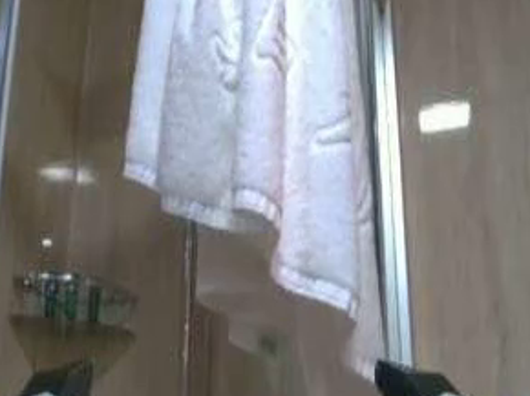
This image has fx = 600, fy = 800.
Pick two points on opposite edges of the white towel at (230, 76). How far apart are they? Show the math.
Actual span ≈ 27.1 cm
Edge pixels: (135, 83), (359, 67)
Span in pixels = √((359 − 135)² + (83 − 67)²) = 225 px
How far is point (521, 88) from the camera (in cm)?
132.5
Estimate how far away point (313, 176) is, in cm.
62.4
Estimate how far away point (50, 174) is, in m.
1.63
